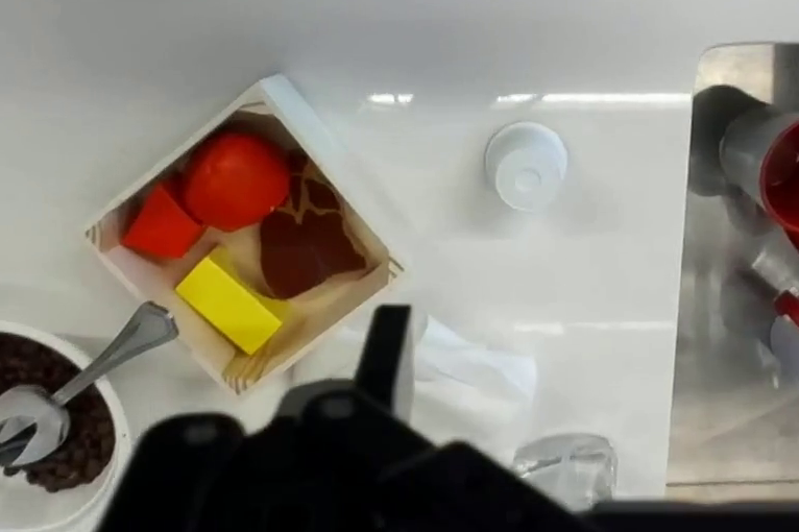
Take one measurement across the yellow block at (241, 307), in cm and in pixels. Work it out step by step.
Real span: about 6.2 cm
Edge pixels: (195, 266), (272, 335)
Span in pixels = sqrt((272 - 195)^2 + (335 - 266)^2) = 103 px
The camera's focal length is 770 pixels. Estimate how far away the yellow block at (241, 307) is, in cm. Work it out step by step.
Distance = focal length * real span / span in pixels = 770 * 6.2 / 103 = 46.3 cm
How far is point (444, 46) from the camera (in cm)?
45.5
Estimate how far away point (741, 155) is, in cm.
57.6
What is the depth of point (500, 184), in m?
0.456
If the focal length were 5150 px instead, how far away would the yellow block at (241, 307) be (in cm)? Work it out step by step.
Distance = focal length * real span / span in pixels = 5150 * 6.2 / 103 = 310.0 cm
